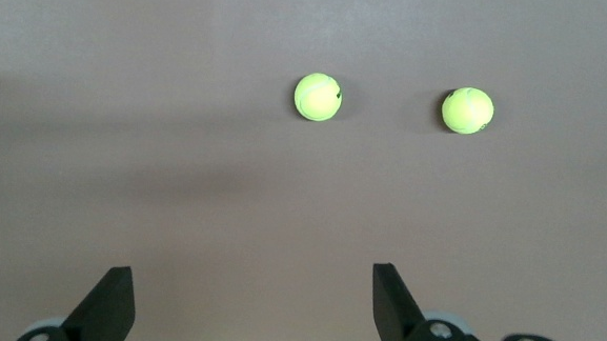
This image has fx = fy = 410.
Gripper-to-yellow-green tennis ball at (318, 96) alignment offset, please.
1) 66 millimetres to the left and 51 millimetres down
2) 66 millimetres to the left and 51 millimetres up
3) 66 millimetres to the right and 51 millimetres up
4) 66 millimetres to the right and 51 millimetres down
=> 3
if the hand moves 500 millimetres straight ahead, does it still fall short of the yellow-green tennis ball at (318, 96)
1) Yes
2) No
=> 2
